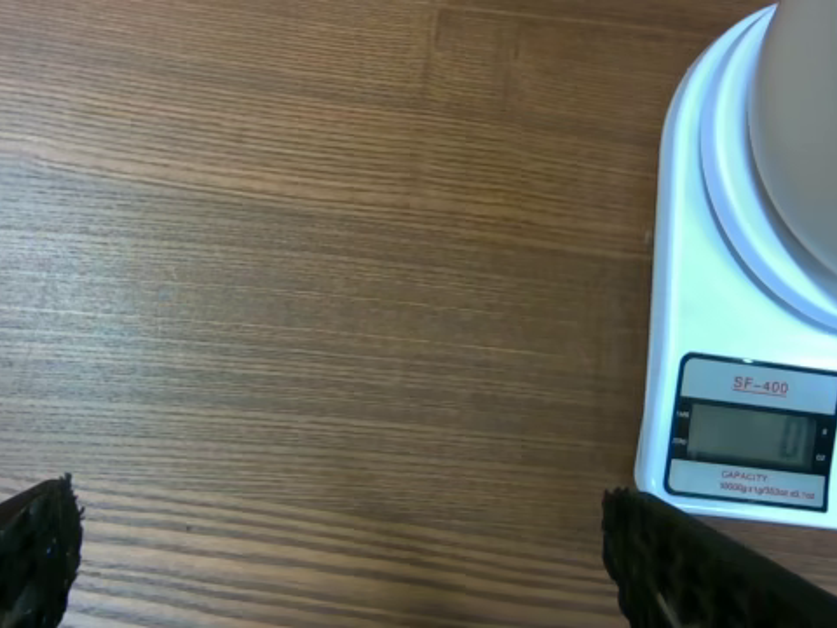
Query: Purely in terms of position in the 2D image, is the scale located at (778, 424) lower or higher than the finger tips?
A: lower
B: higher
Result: B
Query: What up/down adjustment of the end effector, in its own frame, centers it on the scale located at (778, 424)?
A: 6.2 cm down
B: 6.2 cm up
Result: A
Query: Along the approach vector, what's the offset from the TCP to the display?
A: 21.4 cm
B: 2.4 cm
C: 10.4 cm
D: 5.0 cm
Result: C
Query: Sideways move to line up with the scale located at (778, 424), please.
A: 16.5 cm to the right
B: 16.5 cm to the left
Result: A
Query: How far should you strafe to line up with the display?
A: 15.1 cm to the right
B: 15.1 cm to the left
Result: A
